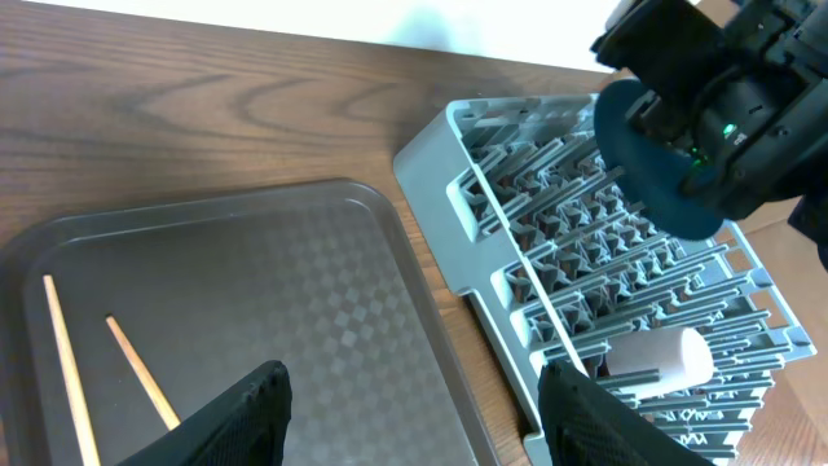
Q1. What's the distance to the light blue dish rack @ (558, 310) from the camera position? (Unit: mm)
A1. 492mm.

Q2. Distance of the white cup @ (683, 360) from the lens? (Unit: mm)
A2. 416mm.

